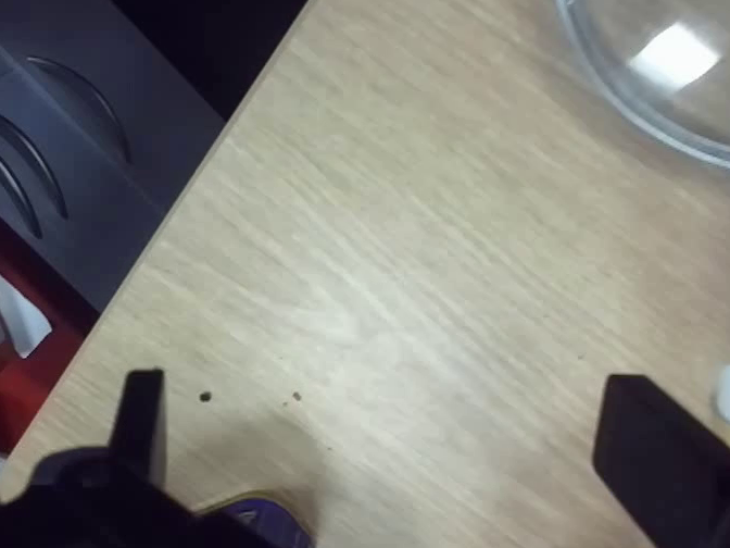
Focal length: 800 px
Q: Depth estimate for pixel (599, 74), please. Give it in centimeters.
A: roughly 27.7cm
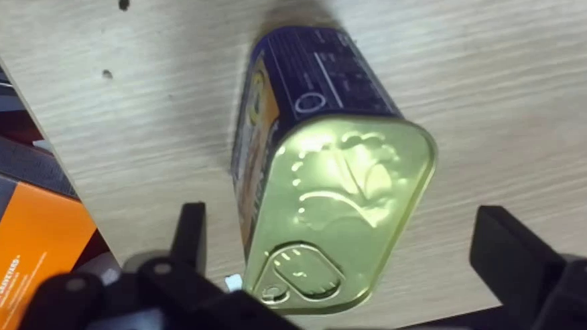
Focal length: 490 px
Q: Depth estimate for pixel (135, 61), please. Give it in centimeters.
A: roughly 20.3cm
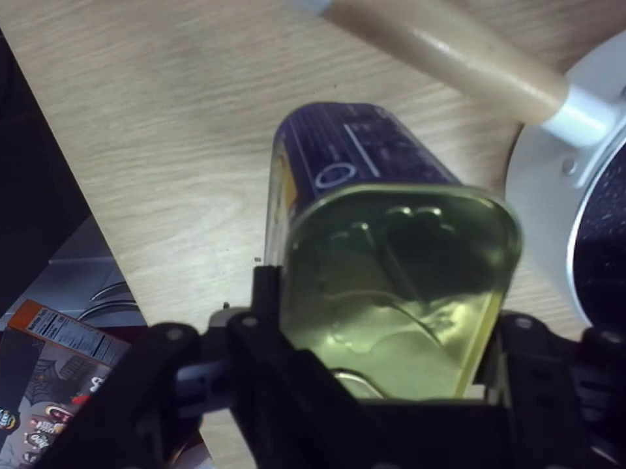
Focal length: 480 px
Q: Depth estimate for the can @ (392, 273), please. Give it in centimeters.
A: roughly 12.0cm
